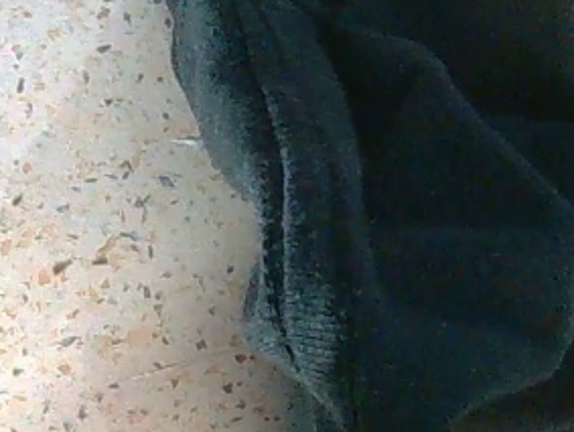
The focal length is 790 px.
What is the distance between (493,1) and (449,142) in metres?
0.048

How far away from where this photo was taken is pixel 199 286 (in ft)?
0.662

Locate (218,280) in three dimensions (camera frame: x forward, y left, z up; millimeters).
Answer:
(203, 17, -16)

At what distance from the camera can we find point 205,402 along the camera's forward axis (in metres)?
0.205

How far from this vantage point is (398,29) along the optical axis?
0.650 ft

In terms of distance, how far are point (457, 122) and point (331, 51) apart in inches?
1.28

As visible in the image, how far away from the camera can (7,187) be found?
181mm

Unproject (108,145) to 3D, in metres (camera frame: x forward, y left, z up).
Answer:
(0.189, 0.041, 0.017)

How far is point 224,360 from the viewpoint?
20.6 centimetres

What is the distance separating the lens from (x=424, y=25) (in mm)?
199

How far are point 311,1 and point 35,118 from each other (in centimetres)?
6.8

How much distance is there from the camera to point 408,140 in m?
0.174

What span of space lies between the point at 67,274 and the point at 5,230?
1.7cm

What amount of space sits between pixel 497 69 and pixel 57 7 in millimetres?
108

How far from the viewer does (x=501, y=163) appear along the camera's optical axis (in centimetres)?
17.1

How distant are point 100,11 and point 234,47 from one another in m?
0.057

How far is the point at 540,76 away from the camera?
19.9cm

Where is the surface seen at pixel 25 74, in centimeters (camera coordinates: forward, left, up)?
(18.0, 5.7, 3.1)
